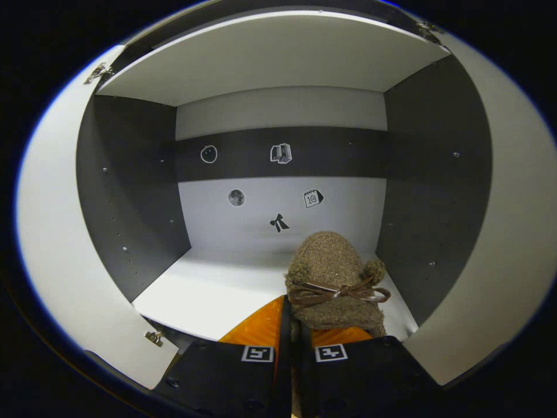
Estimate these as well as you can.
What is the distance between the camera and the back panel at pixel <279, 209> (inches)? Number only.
16.7

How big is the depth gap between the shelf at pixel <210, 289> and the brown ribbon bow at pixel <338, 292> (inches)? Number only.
8.2

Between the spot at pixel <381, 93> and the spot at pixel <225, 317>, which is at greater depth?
spot at pixel <381, 93>

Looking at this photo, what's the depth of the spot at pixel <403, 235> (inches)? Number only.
11.1

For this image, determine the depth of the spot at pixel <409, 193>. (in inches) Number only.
10.3

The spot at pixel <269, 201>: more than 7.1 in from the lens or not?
Yes.

